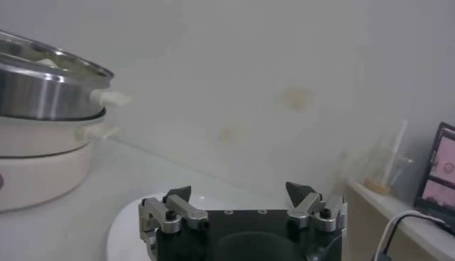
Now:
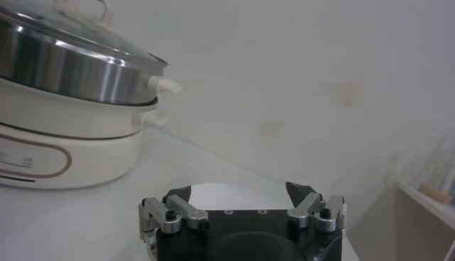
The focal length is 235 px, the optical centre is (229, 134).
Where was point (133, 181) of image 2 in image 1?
[82, 196]
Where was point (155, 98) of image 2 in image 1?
[102, 110]
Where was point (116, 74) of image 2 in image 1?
[54, 91]
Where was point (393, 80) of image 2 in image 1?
[336, 86]
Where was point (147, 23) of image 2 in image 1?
[99, 32]
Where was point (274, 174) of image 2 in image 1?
[233, 178]
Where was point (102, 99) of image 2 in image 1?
[40, 116]
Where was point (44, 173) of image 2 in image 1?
out of view
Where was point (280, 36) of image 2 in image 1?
[232, 46]
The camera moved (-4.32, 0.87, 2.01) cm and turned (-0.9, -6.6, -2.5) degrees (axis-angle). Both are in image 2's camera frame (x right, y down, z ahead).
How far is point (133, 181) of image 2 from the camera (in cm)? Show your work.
In image 1: (82, 196)
Lens distortion: small
Corrected for the turn = (82, 196) rotated by (0.9, 6.6, 2.5) degrees = (115, 183)
Parallax in x = 115 − 133 = -18 px
Pixels from centre = 115 − 229 = -114 px
Depth = (focal length × move right − pixels from centre × move ahead) ÷ parallax = (235 × (-4.32) − (-114) × 2.01) ÷ (-18) = (-1015.2 − (-229.14)) ÷ (-18) = -786.06 ÷ (-18) = 43.7 cm
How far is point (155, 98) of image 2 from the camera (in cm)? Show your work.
In image 1: (102, 110)
Lens distortion: small
Corrected for the turn = (102, 110) rotated by (0.9, 6.6, 2.5) degrees = (136, 103)
Parallax in x = 136 − 155 = -19 px
Pixels from centre = 136 − 229 = -93 px
Depth = (focal length × move right − pixels from centre × move ahead) ÷ parallax = (235 × (-4.32) − (-93) × 2.01) ÷ (-19) = (-1015.2 − (-186.93)) ÷ (-19) = -828.27 ÷ (-19) = 43.6 cm
